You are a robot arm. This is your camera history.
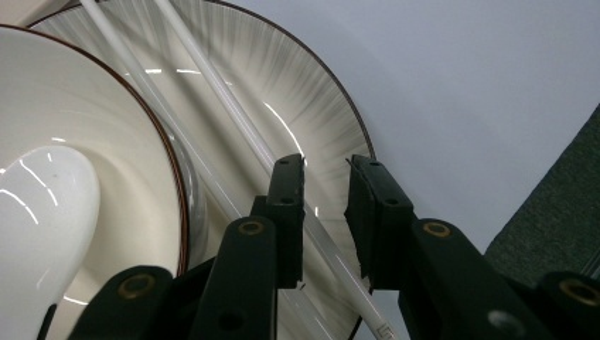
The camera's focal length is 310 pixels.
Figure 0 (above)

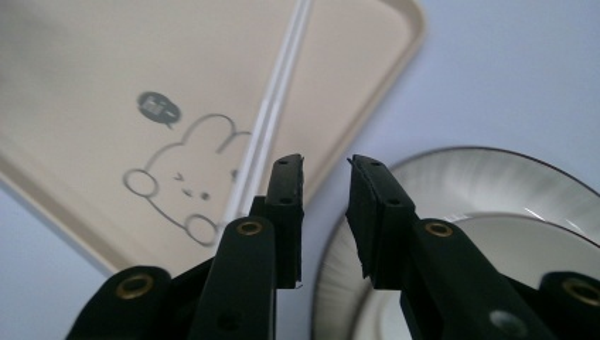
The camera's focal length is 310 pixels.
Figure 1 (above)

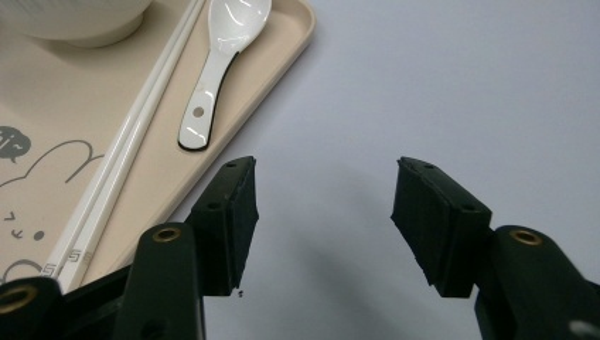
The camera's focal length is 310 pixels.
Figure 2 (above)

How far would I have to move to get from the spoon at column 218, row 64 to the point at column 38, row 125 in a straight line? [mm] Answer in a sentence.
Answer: The straight-line distance between the spoon at column 218, row 64 and the point at column 38, row 125 is 109mm.
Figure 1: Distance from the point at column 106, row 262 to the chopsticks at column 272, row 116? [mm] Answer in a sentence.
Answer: The actual distance between the chopsticks at column 272, row 116 and the point at column 106, row 262 is close to 125mm.
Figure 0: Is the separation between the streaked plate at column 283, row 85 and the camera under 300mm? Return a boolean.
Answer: True
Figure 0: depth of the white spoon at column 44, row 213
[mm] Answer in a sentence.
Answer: The distance between the lens and the white spoon at column 44, row 213 is 118mm.
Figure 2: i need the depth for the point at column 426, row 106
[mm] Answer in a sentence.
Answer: The distance between the lens and the point at column 426, row 106 is 184mm.
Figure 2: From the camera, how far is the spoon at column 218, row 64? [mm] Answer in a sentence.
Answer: The spoon at column 218, row 64 has a depth from the camera of 183mm.
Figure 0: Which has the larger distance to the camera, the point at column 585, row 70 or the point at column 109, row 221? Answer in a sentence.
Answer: Comparing the point at column 109, row 221 and the point at column 585, row 70, the more distant object is the point at column 585, row 70.
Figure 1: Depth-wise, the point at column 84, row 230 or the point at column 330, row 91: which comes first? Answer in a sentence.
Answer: For the point at column 84, row 230 versus the point at column 330, row 91, closer to the camera is the point at column 84, row 230.
